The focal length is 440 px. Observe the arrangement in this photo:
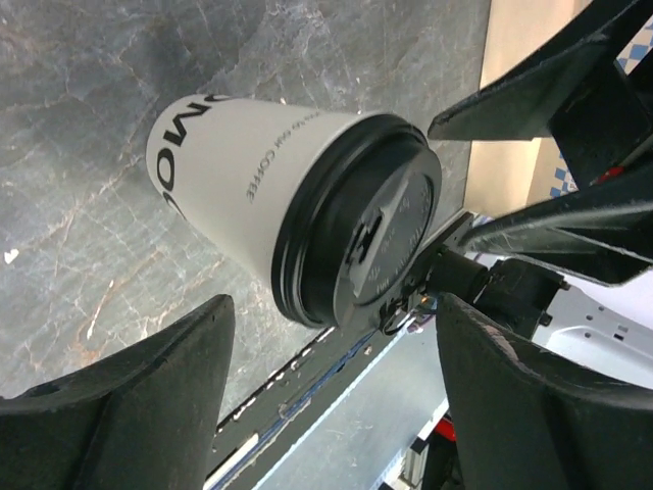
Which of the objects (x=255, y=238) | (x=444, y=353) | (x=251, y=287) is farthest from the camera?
(x=251, y=287)

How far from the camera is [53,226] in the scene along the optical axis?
0.647ft

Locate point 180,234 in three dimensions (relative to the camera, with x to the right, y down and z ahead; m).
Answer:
(-0.082, -0.006, 0.250)

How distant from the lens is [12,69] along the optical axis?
16.4cm

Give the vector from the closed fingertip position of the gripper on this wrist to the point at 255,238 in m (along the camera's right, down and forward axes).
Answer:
(-0.027, -0.021, 0.005)

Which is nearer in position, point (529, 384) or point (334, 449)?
point (529, 384)

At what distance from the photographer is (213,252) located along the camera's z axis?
0.905 feet

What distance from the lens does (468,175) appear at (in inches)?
21.07

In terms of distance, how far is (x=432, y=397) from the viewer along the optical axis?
82.5 cm

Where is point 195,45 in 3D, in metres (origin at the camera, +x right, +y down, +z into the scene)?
(-0.063, -0.096, 0.213)

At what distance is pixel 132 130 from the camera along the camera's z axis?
207mm

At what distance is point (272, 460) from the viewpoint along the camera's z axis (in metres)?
0.43

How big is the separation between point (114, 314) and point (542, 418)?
0.23m

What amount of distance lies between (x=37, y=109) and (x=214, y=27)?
90mm

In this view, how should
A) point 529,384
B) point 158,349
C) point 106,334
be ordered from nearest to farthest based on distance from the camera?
point 529,384 → point 158,349 → point 106,334

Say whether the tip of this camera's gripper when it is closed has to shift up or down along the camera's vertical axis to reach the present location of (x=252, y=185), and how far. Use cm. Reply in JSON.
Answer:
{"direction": "up", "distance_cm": 4.0}

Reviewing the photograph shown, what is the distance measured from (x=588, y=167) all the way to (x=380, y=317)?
31.0 centimetres

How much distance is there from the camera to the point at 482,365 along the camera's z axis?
98mm

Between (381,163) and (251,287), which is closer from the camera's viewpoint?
(381,163)

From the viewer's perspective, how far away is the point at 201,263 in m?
0.27

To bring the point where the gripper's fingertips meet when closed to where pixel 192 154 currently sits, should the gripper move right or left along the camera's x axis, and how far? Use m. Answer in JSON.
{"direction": "left", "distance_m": 0.058}

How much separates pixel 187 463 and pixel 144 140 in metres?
0.16

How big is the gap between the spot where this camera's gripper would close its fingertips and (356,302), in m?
0.03

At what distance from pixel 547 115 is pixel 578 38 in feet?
0.14

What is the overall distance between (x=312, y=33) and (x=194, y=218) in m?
0.15

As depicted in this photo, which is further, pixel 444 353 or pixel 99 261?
pixel 99 261

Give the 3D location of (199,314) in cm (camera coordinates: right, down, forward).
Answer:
(-3.4, 1.9, 12.0)
